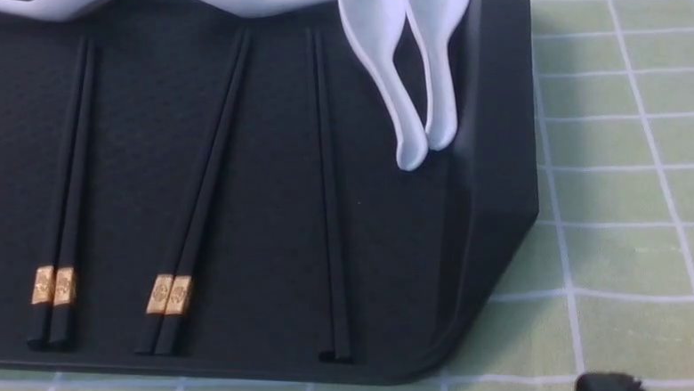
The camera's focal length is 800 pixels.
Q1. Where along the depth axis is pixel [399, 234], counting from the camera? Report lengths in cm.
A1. 36.4 cm

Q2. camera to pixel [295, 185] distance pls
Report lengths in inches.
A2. 15.7 in

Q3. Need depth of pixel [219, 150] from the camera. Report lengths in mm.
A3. 422 mm

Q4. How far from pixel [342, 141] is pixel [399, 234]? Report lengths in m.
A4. 0.079 m

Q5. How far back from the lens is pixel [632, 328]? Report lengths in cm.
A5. 32.0 cm

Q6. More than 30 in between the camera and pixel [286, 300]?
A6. No

